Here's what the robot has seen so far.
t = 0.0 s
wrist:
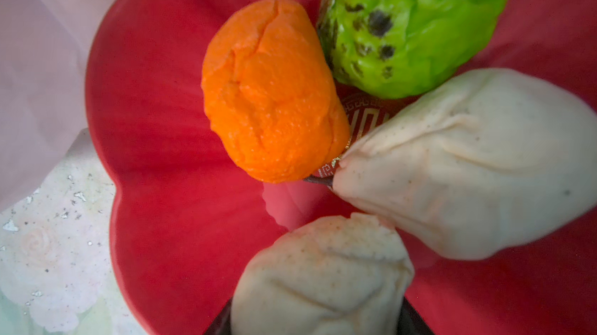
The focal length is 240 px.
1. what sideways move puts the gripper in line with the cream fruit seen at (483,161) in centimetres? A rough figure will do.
right by 5 centimetres
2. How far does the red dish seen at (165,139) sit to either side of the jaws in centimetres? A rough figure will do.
left by 7 centimetres
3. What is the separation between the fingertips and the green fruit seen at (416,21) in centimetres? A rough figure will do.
10 centimetres
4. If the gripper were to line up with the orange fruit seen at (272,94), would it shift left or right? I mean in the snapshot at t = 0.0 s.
left
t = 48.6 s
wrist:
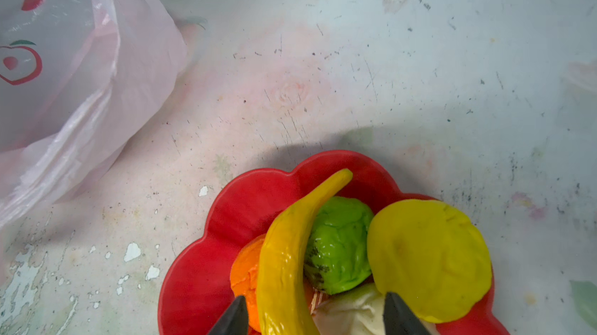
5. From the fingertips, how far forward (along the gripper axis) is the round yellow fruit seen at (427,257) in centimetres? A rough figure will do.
3 centimetres
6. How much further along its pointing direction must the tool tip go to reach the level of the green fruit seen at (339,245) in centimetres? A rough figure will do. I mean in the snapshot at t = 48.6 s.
6 centimetres
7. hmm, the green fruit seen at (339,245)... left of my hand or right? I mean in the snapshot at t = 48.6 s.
right
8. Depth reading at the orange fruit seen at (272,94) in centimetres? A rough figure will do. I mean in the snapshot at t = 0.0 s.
8 centimetres
